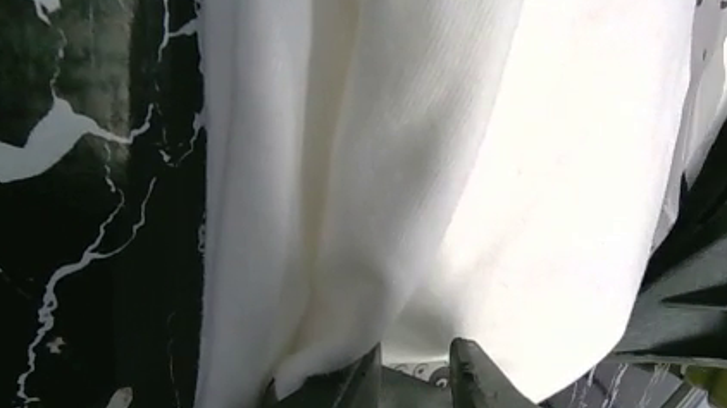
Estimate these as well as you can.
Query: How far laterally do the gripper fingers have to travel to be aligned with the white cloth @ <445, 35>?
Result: Right by 0.6 centimeters
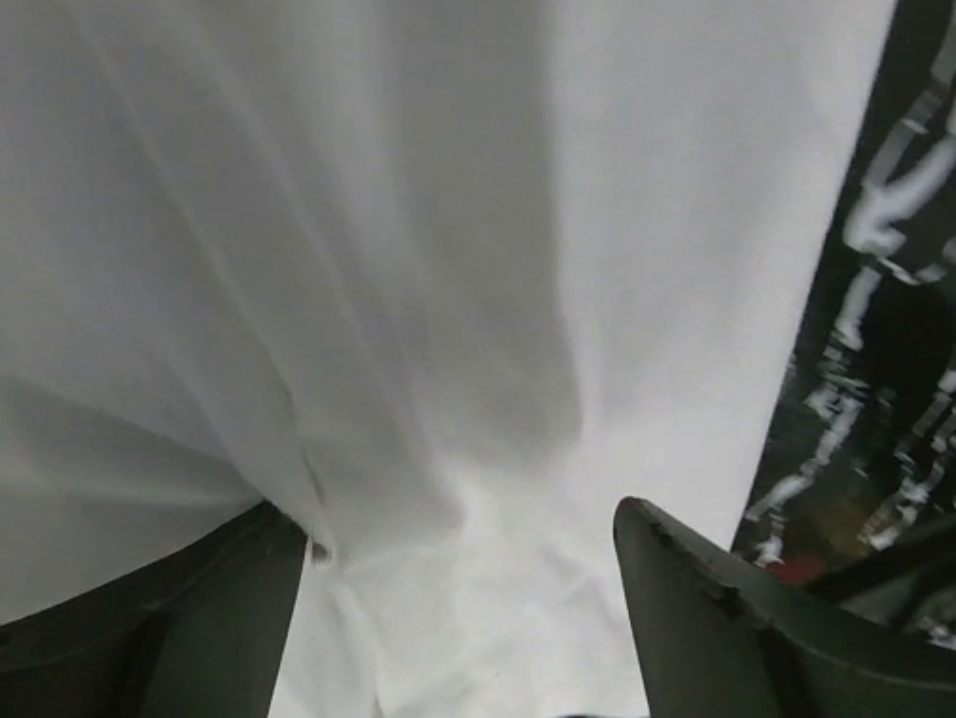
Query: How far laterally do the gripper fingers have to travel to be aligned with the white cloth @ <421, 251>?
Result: Left by 0.5 centimeters
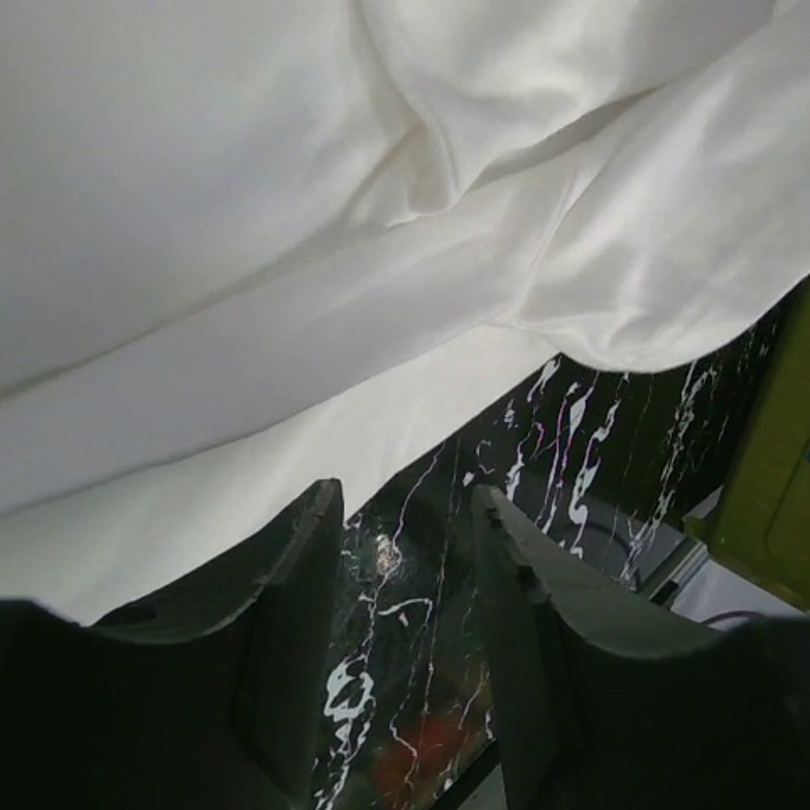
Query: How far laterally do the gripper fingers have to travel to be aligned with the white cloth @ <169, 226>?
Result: Left by 4.4 centimeters
